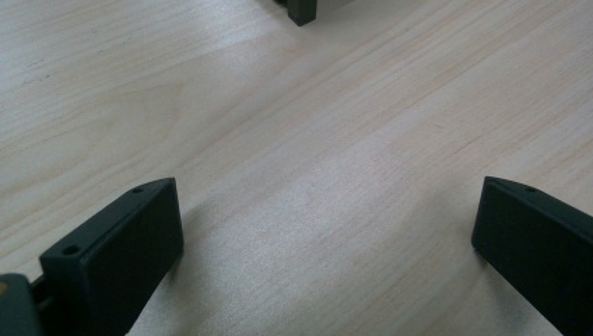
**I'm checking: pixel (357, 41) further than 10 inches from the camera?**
no

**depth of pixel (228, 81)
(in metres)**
0.161 metres

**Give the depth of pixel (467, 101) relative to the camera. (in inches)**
6.3 inches

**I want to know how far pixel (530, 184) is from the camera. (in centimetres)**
13.9 centimetres

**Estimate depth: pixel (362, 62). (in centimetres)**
16.6 centimetres

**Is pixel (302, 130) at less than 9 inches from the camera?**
yes

